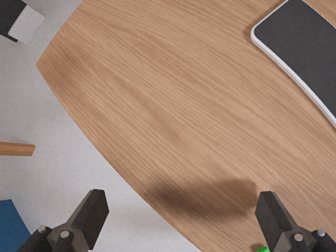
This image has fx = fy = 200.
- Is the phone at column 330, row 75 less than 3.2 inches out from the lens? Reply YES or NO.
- NO
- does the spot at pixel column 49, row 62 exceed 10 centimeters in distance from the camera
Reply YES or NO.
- YES
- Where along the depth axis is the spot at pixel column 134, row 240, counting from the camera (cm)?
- 110.9 centimeters
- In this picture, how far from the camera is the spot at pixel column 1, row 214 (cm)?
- 130.6 centimeters
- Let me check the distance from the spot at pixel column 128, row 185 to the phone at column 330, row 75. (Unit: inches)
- 46.5 inches
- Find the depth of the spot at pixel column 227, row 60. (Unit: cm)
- 14.6 centimeters
